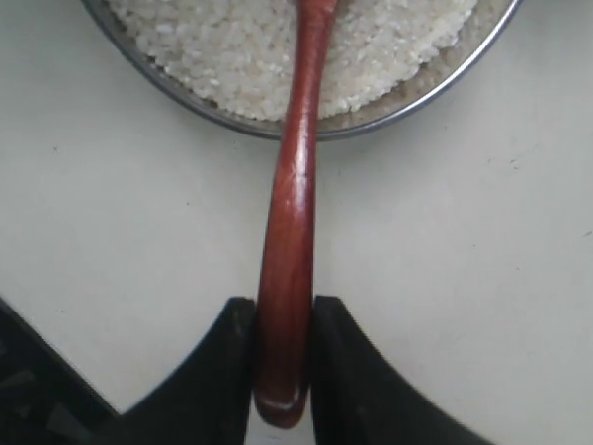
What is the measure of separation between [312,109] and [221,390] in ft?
0.225

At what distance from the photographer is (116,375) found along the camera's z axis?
0.816ft

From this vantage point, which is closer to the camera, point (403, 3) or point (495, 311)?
point (403, 3)

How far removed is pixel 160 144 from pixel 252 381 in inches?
4.96

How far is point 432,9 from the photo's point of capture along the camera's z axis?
0.501 feet

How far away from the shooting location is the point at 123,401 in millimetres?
258

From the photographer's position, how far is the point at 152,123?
0.196m

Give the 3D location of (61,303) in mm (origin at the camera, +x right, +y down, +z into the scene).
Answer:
(-107, 36, 223)

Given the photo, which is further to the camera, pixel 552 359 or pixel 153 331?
pixel 552 359

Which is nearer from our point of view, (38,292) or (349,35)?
(349,35)

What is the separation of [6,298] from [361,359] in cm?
18.8

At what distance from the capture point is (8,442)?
296 millimetres

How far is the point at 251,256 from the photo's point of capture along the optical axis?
0.781ft

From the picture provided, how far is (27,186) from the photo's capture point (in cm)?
19.5

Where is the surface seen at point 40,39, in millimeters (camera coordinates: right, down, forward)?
(-92, -66, 172)

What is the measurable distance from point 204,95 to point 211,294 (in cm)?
12.5

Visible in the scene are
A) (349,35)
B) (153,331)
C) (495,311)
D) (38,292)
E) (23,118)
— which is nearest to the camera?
(349,35)

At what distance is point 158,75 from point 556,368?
33.4 cm

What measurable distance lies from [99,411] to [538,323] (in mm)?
278

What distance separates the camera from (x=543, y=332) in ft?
1.064

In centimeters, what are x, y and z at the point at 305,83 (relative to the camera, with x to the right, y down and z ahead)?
(0.2, -3.4, 11.8)

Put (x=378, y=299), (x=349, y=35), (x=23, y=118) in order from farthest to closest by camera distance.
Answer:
(x=378, y=299) → (x=23, y=118) → (x=349, y=35)

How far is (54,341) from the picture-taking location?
0.232 metres
